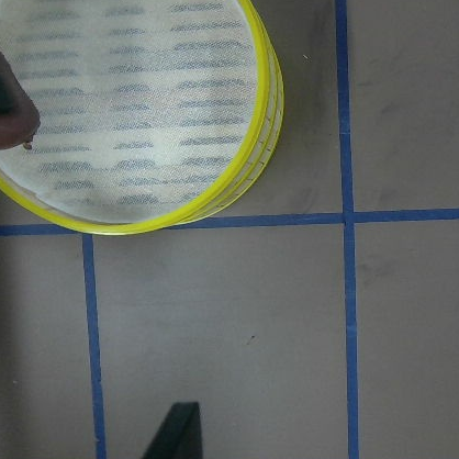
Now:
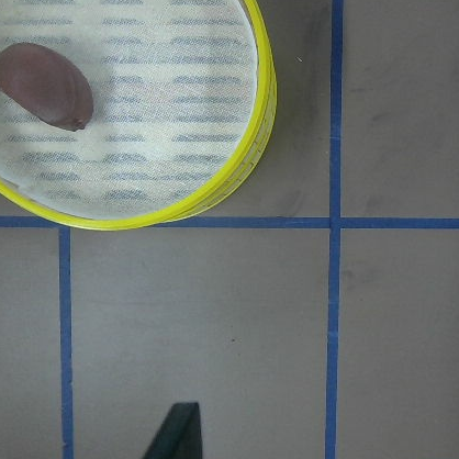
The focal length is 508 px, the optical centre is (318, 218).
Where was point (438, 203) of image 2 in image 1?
[452, 193]
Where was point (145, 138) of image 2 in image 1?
[154, 143]
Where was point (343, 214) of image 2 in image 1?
[356, 209]
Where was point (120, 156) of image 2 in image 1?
[131, 161]
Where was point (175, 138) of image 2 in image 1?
[183, 142]
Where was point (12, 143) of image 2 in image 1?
[29, 154]
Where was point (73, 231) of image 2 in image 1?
[93, 236]
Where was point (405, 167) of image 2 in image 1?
[417, 158]
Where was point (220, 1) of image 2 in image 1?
[221, 5]
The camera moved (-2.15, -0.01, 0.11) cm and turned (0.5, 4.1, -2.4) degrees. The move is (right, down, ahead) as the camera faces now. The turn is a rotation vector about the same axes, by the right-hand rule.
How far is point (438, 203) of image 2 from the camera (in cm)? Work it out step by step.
Same point in image 1: (452, 193)
Lens distortion: small
Corrected for the turn = (452, 193) rotated by (-0.5, -4.1, 2.4) degrees = (415, 203)
Parallax in x = 415 − 438 = -23 px
Pixels from centre = 415 − 318 = 97 px
Depth = (focal length × move right − pixels from centre × move ahead) / parallax = (508 × (-2.15) − 97 × 0.11) / (-23) = (-1092.2 − 10.67) / (-23) = -1102.87 / (-23) = 48.0 cm
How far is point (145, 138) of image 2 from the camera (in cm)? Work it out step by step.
Same point in image 1: (154, 143)
Lens distortion: small
Corrected for the turn = (154, 143) rotated by (-0.5, -4.1, 2.4) degrees = (116, 138)
Parallax in x = 116 − 145 = -29 px
Pixels from centre = 116 − 318 = -202 px
Depth = (focal length × move right − pixels from centre × move ahead) / parallax = (508 × (-2.15) − (-202) × 0.11) / (-29) = (-1092.2 − (-22.22)) / (-29) = -1069.98 / (-29) = 36.9 cm
